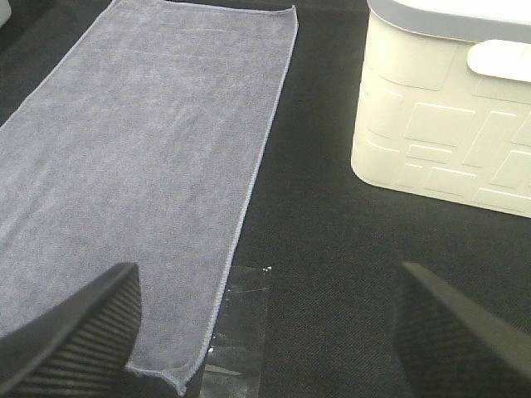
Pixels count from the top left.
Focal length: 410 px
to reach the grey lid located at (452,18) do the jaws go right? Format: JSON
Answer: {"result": true}
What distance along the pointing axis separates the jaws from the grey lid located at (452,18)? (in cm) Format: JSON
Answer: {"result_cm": 19.8}
